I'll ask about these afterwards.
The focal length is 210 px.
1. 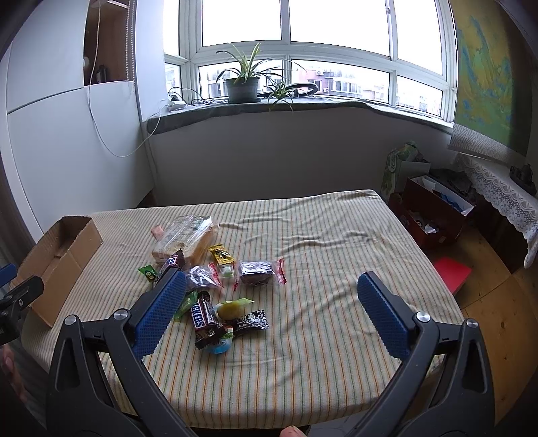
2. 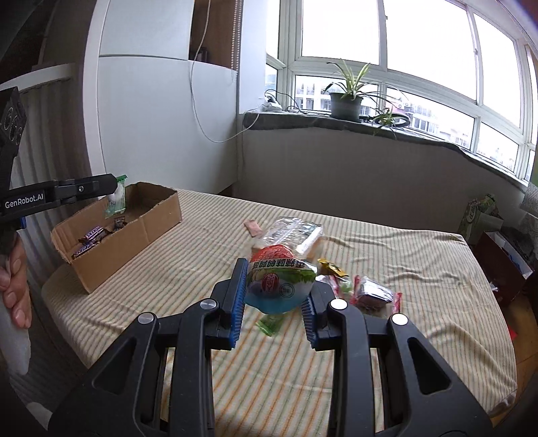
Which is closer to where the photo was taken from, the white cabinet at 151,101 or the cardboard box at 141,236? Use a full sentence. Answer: Comparing the white cabinet at 151,101 and the cardboard box at 141,236, the smaller distance from the camera belongs to the cardboard box.
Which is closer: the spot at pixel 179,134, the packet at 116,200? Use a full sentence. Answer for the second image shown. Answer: Comparing the spot at pixel 179,134 and the packet at 116,200, the smaller distance from the camera belongs to the packet at 116,200.
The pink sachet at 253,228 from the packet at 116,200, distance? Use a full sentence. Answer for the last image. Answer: Taking depth into account, the pink sachet at 253,228 and the packet at 116,200 are 265 millimeters apart.
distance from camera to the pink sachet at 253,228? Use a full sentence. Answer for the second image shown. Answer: Seen from the camera, the pink sachet at 253,228 lies at a depth of 386 millimeters.
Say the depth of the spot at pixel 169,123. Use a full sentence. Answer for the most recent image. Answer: The photo places the spot at pixel 169,123 at a depth of 505 millimeters.
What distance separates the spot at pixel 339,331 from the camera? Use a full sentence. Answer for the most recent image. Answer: The estimated depth of the spot at pixel 339,331 from the camera is 66 millimeters.
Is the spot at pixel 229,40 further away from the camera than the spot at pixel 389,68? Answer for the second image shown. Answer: no
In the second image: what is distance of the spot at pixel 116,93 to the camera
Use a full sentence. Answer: The camera sees the spot at pixel 116,93 at a depth of 308 millimeters.
